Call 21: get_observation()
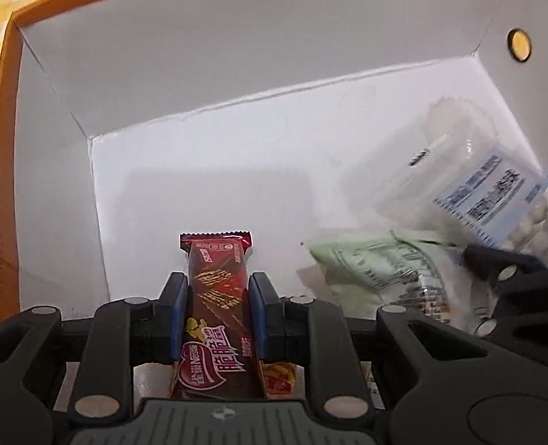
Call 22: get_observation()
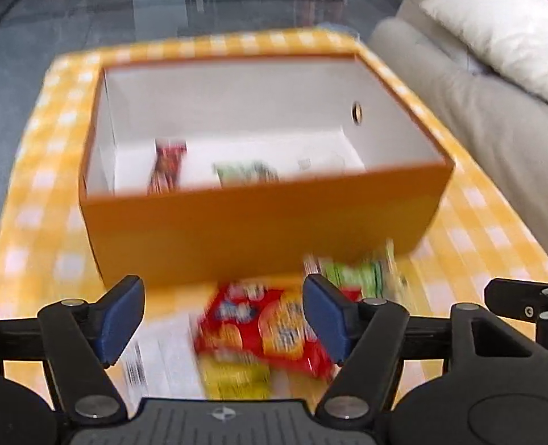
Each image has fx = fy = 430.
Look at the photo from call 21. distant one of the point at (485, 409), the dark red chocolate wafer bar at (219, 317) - the dark red chocolate wafer bar at (219, 317)
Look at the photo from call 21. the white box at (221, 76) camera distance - 9.1 inches
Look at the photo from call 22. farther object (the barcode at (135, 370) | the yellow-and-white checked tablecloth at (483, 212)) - the yellow-and-white checked tablecloth
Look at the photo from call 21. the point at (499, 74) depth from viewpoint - 10.3 inches
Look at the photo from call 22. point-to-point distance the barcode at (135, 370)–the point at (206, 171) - 9.4 inches
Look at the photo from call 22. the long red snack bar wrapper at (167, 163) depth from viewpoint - 17.0 inches
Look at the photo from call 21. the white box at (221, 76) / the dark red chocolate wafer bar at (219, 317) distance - 5.9 inches
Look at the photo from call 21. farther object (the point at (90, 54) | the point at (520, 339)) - the point at (90, 54)
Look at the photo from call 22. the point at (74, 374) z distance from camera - 2.7 inches
